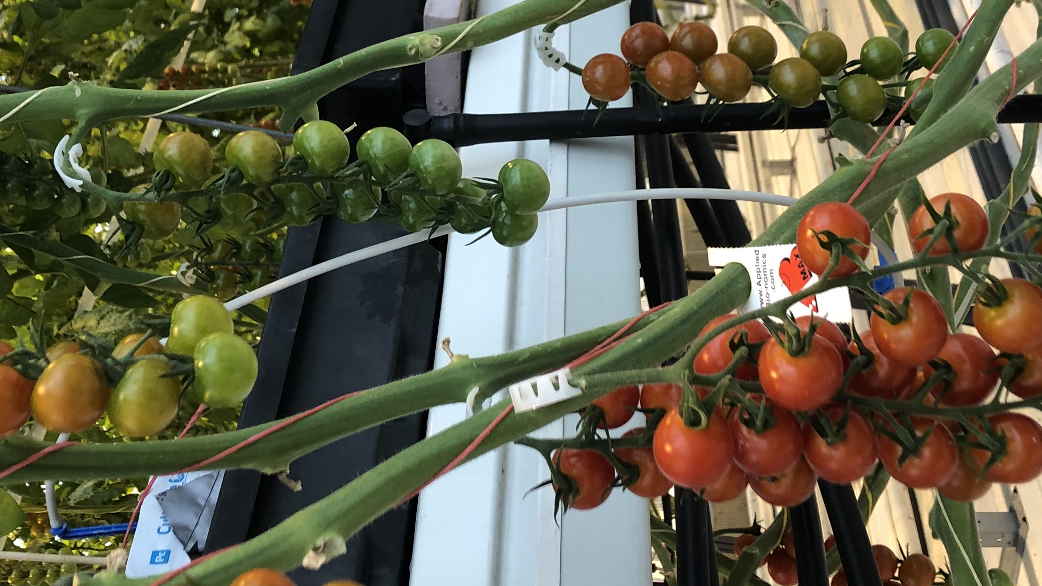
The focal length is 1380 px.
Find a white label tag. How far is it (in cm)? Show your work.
Position in the image: (782, 281)
Endpoints: (711, 248), (852, 313)
Apparent span = √((852 - 711)² + (313 - 248)²) = 155 px
Real span ≈ 5.9 cm
Depth = focal length × real span / apparent span = 1380 × 5.9 / 155 = 52.5 cm
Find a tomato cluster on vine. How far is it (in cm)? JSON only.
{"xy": [915, 373], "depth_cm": 44.8}
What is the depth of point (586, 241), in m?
0.769
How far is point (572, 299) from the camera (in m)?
0.746
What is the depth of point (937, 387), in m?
0.450
